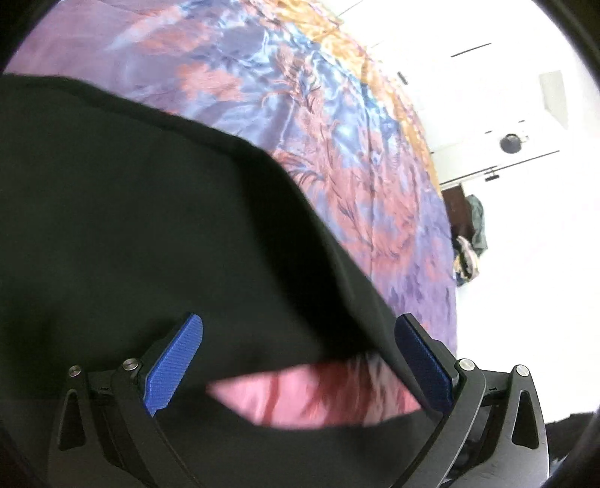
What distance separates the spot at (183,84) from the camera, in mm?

Depth: 165 mm.

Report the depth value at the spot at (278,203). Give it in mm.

201 mm or so.

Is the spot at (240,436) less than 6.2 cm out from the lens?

no

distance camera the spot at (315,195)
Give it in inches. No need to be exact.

Around 10 in.

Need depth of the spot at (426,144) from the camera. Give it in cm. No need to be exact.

Estimated at 96 cm.

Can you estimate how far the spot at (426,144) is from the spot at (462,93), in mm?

1201 mm

